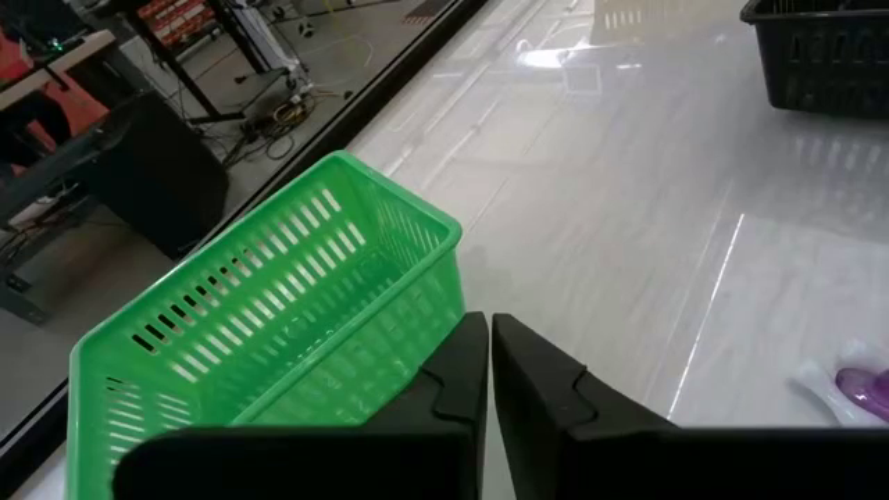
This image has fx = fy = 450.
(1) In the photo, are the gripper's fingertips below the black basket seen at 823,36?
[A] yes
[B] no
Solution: A
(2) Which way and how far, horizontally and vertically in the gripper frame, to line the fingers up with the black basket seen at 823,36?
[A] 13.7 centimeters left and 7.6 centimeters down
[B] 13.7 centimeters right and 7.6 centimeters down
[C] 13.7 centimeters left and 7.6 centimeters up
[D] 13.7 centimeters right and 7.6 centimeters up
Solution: D
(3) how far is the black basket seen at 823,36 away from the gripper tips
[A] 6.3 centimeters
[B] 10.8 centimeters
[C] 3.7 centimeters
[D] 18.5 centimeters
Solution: D
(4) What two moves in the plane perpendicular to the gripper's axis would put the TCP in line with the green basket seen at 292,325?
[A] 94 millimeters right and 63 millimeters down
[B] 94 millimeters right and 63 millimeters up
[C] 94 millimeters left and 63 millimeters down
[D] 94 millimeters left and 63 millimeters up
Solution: C
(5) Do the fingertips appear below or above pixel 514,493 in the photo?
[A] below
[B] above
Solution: B
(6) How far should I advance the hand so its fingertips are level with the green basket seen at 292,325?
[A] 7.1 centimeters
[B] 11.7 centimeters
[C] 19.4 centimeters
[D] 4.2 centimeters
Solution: B
